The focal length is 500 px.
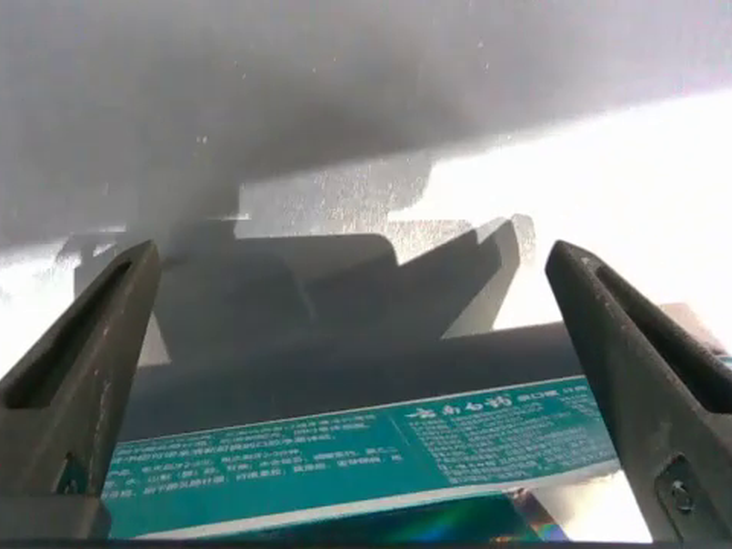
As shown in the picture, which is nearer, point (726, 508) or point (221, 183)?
point (726, 508)

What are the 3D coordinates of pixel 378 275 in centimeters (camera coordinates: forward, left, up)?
(14.5, -0.4, 0.0)

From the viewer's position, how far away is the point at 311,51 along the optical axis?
0.433 ft

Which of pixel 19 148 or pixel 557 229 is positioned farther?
pixel 557 229

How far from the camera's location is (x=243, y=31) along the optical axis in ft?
0.419

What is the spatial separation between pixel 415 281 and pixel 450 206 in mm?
23

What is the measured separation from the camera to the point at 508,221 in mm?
149

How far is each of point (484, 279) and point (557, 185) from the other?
3.4 centimetres

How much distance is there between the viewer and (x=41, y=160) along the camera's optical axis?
0.121 m

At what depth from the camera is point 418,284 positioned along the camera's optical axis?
0.486 ft

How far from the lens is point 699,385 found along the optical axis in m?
0.091

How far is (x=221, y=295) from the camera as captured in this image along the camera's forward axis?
0.137 m

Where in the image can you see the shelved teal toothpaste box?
[334, 456]

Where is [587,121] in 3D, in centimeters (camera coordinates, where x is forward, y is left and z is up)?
(15.0, -6.3, 4.4)

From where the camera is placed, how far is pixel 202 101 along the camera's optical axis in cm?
12.7

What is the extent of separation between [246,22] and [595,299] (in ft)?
0.352

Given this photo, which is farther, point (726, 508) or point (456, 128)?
point (456, 128)
